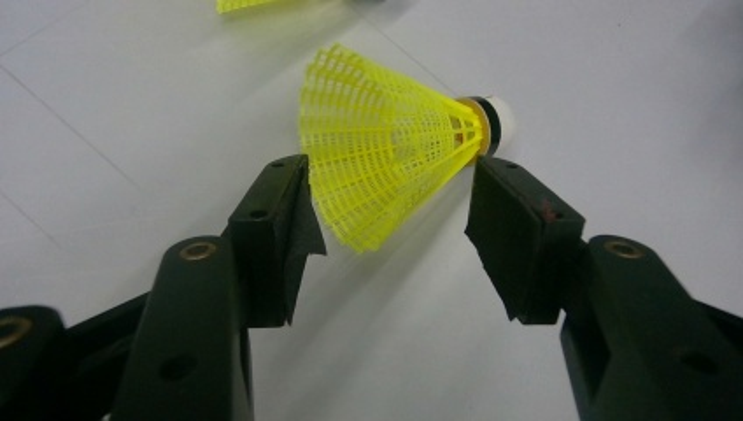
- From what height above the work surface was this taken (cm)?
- 14.5 centimetres.
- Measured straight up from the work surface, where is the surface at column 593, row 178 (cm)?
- 0.0 centimetres.
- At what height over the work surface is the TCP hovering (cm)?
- 4.4 centimetres.
